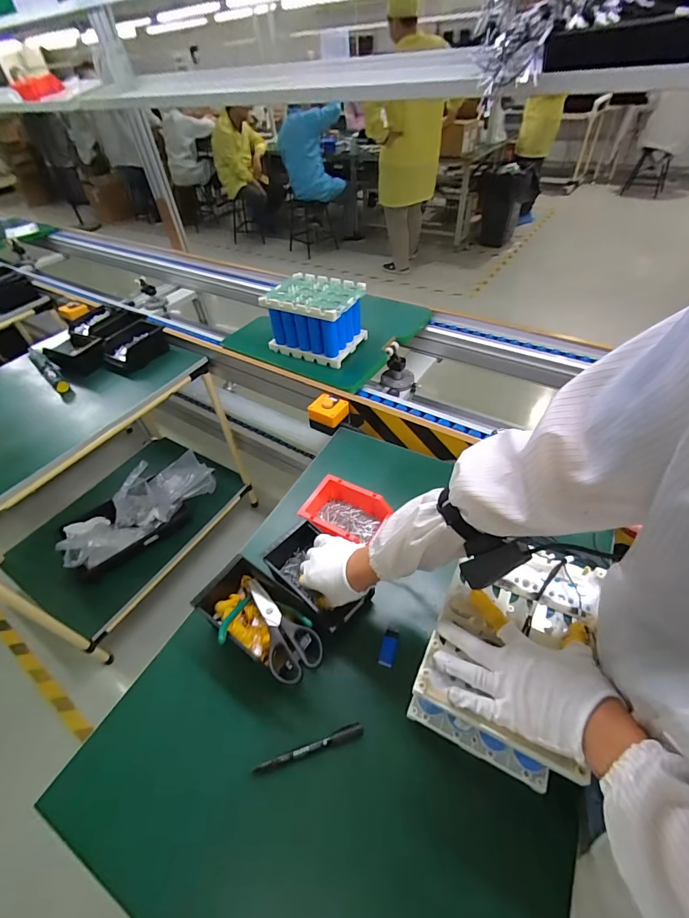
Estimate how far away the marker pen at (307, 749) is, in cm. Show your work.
Opposite edges: (254, 775), (363, 727)
Real size across the view ≈ 15.6 cm
Size in the image = √((363 - 254)² + (775 - 727)²) = 119 px
Focal length ≈ 390 px
Depth = focal length × real size / size in the image = 390 × 15.6 / 119 = 51.1 cm
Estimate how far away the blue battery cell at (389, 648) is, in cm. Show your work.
Opposite edges: (393, 629), (384, 667)
Real size across the view ≈ 5.9 cm
Size in the image = √((393 - 384)² + (667 - 629)²) = 39 px
Depth = focal length × real size / size in the image = 390 × 5.9 / 39 = 59.0 cm
